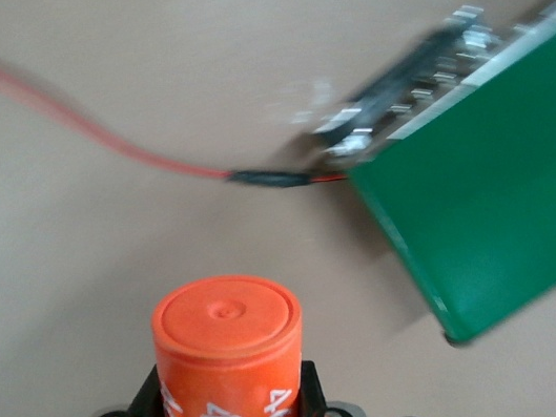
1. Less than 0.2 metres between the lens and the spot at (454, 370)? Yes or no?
No
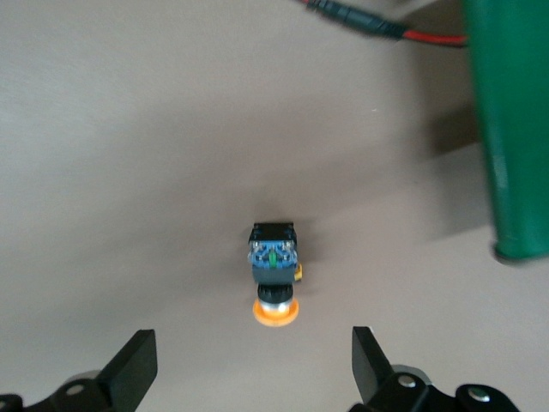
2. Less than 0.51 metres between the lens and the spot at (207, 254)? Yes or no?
Yes
